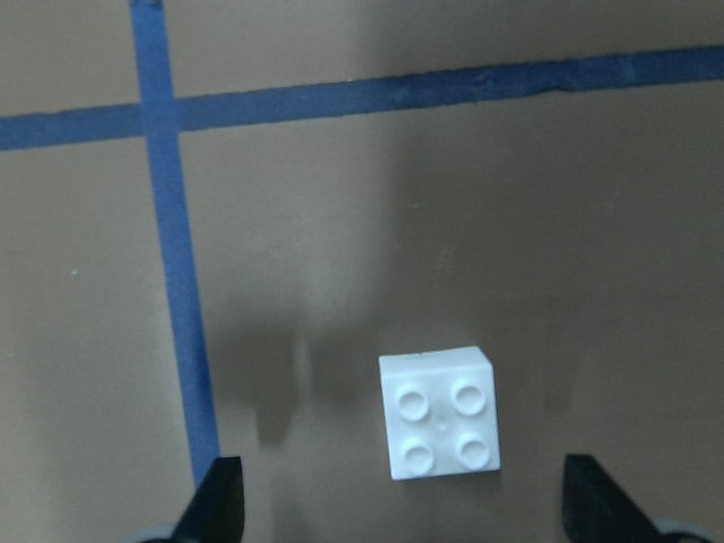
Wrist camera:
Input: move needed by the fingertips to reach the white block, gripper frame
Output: Right 0.009 metres; up 0.023 metres; back 0.005 metres.
